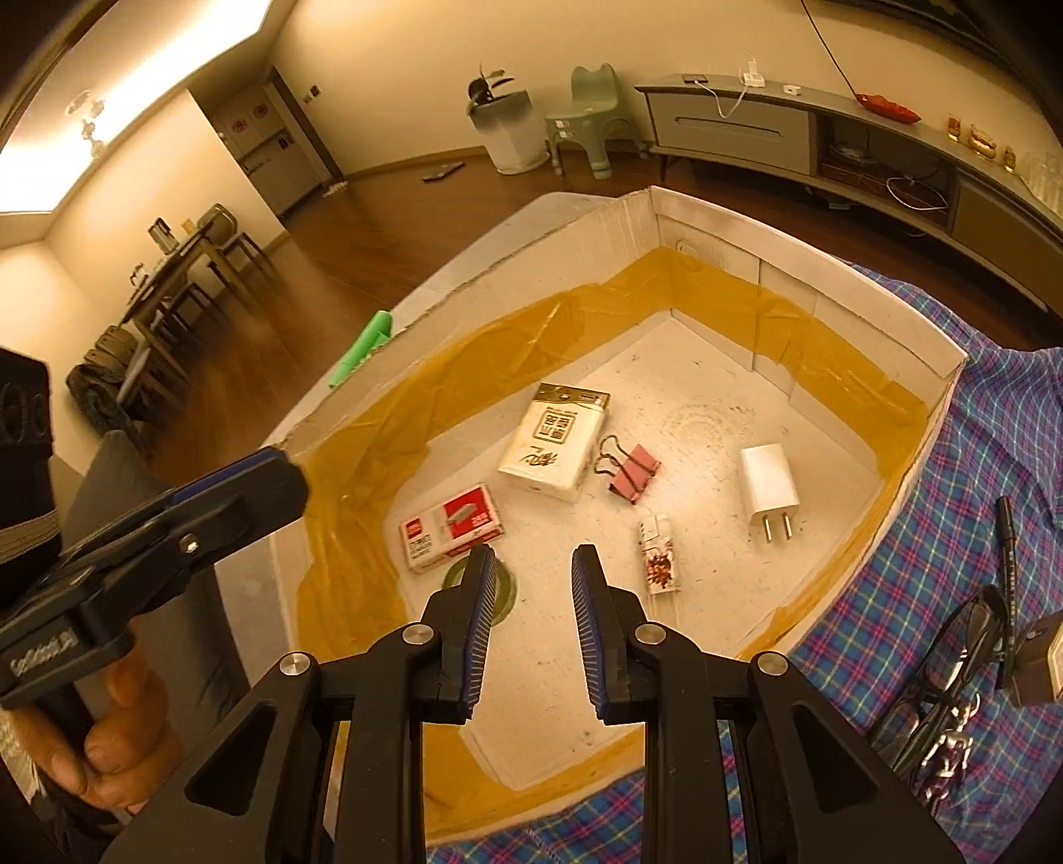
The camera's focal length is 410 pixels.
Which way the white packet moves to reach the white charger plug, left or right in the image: right.
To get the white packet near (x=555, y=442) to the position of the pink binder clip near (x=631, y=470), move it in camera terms 1.9 inches right, 0.7 inches down and 0.5 inches back.
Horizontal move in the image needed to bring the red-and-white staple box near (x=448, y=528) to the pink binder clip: right.
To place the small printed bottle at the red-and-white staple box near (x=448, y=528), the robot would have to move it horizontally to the left in the image.
